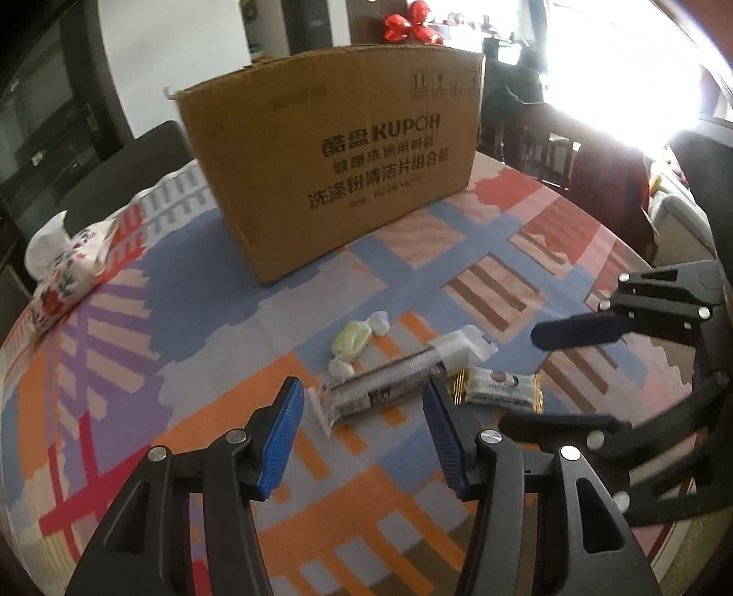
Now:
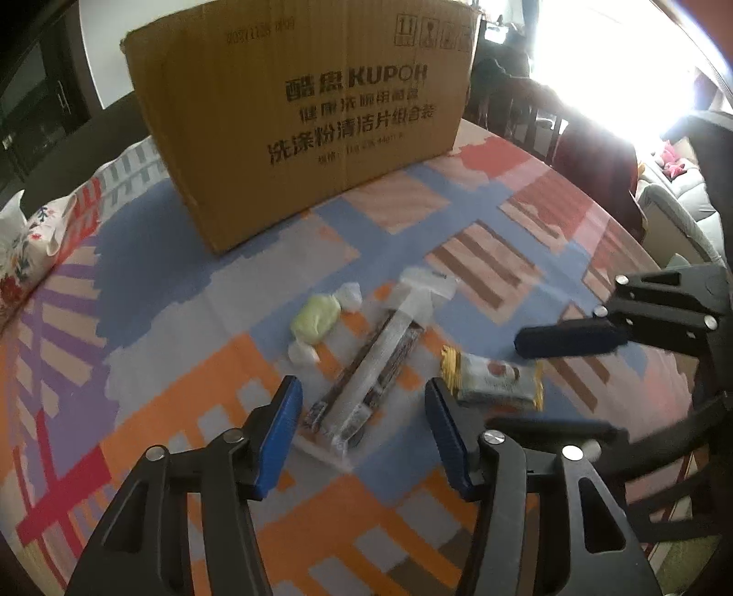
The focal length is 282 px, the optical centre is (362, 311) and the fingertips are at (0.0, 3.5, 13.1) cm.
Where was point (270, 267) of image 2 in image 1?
[312, 297]
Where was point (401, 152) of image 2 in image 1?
[421, 193]
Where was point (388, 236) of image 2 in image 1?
[411, 270]
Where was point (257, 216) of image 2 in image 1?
[299, 253]
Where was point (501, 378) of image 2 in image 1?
[502, 384]
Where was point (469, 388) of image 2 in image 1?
[474, 390]
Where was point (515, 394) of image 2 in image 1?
[516, 397]
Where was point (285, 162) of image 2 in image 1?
[322, 208]
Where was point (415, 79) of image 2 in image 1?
[430, 128]
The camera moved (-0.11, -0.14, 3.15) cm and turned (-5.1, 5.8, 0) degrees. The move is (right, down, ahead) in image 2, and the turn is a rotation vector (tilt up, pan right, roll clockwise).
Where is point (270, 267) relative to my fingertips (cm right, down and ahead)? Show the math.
Match in image 1: (312, 297)
Lens distortion: too large to triangulate
Depth by eye ≈ 16.0 cm
Right of the camera ≈ -5.4 cm
Down from the camera ≈ -2.6 cm
From the fingertips = (right, down, depth) − fingertips = (-5.4, -2.6, 16.0) − (0.0, 3.5, 13.1) = (-5.4, -6.1, 2.9) cm
Would the fingertips close on that exact spot? no
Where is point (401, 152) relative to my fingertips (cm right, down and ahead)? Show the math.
Match in image 1: (421, 193)
Lens distortion: too large to triangulate
Depth by eye ≈ 19.3 cm
Right of the camera ≈ 3.0 cm
Down from the camera ≈ -12.3 cm
From the fingertips = (right, down, depth) − fingertips = (3.0, -12.3, 19.3) − (0.0, 3.5, 13.1) = (3.0, -15.8, 6.2) cm
Would the fingertips close on that exact spot? no
